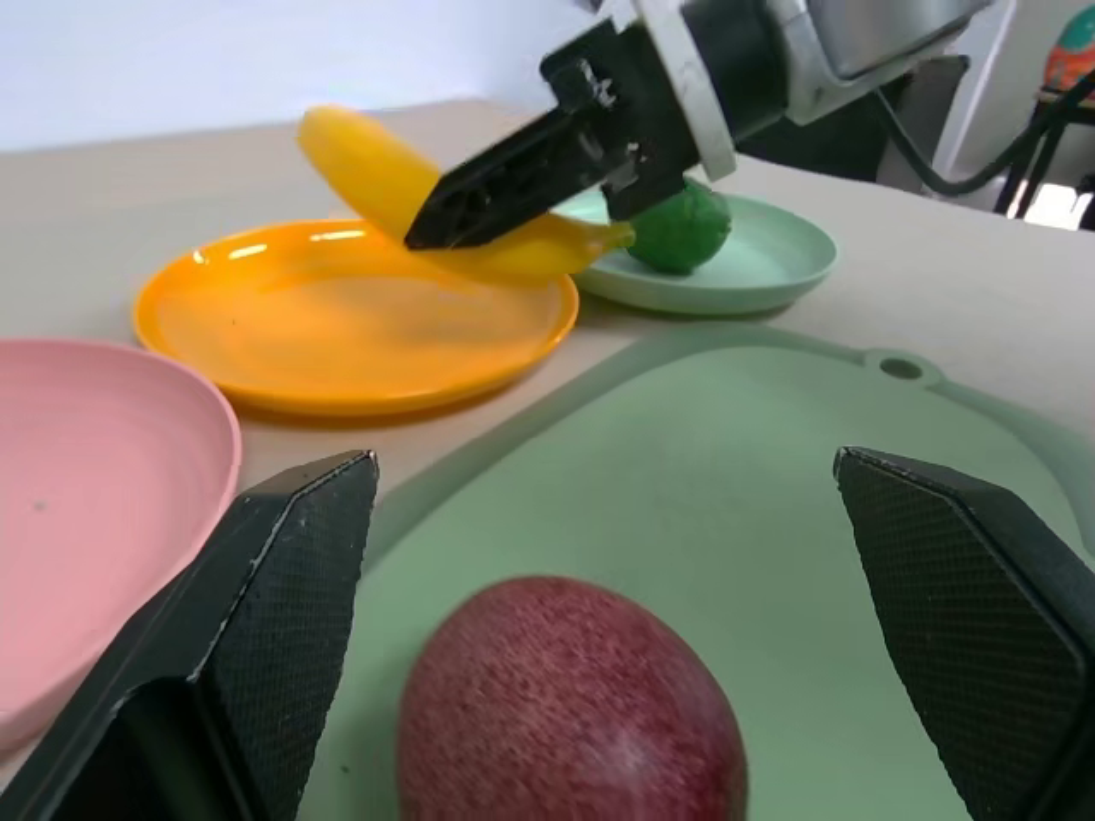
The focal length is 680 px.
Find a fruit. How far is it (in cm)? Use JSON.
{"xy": [556, 702], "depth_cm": 10.4}
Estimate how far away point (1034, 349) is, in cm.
35.4
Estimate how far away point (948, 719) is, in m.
0.075
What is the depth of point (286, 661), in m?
0.070
